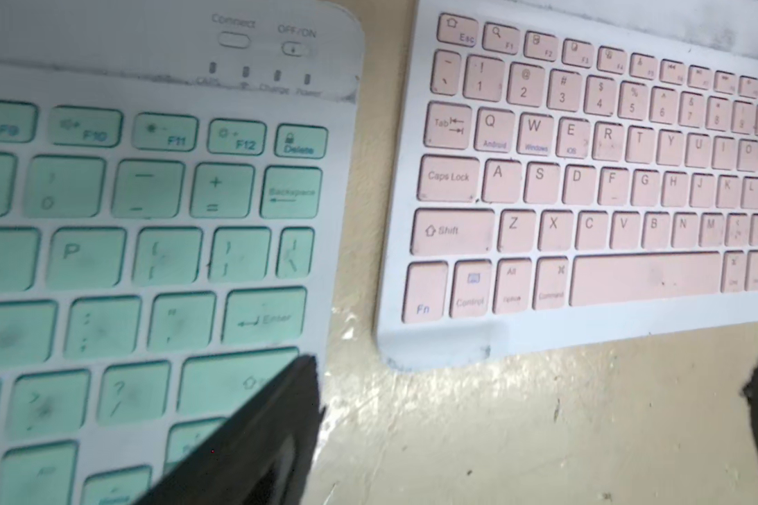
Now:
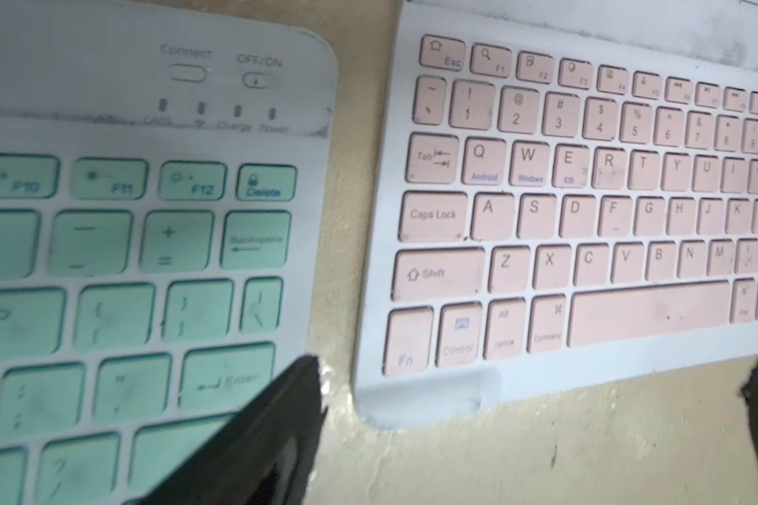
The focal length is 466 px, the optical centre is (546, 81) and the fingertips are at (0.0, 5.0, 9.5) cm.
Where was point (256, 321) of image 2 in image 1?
[291, 267]
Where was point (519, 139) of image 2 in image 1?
[526, 111]
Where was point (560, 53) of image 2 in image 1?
[563, 33]
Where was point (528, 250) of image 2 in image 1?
[533, 214]
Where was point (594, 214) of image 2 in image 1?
[594, 183]
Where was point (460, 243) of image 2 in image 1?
[472, 205]
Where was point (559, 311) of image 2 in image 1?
[562, 272]
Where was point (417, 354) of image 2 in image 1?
[433, 304]
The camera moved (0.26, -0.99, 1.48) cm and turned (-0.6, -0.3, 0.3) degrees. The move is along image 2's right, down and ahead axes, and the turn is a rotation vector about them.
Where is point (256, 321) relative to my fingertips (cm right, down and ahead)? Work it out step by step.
Match in image 1: (291, 267)
Lens distortion: small
Corrected for the turn = (291, 267) rotated by (0.6, 0.3, -0.3) degrees = (296, 262)
Parallax in y = 262 − 321 = -59 px
Pixels from centre = 262 − 81 = 181 px
Depth = (focal length × move down − pixels from centre × move ahead) ÷ parallax = (466 × (-0.99) − 181 × 1.48) ÷ (-59) = (-461.34 − 267.88) ÷ (-59) = -729.22 ÷ (-59) = 12.4 cm
Right of the camera ≈ -7.7 cm
Down from the camera ≈ 6.0 cm
Offset = (right, down, depth) − fingertips = (-7.7, 6.0, 12.4) − (0.0, 5.0, 9.5) = (-7.7, 1.0, 2.9) cm
Would closing now pinch that exact spot? no
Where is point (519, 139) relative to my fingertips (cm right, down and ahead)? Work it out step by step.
Match in image 1: (526, 111)
Lens distortion: small
Corrected for the turn = (526, 111) rotated by (0.6, 0.3, -0.3) degrees = (529, 106)
Parallax in y = 106 − 139 = -33 px
Pixels from centre = 106 − 81 = 25 px
Depth = (focal length × move down − pixels from centre × move ahead) ÷ parallax = (466 × (-0.99) − 25 × 1.48) ÷ (-33) = (-461.34 − 37) ÷ (-33) = -498.34 ÷ (-33) = 15.1 cm
Right of the camera ≈ -0.9 cm
Down from the camera ≈ 1.7 cm
Offset = (right, down, depth) − fingertips = (-0.9, 1.7, 15.1) − (0.0, 5.0, 9.5) = (-0.9, -3.3, 5.6) cm
Would closing now pinch that exact spot? no
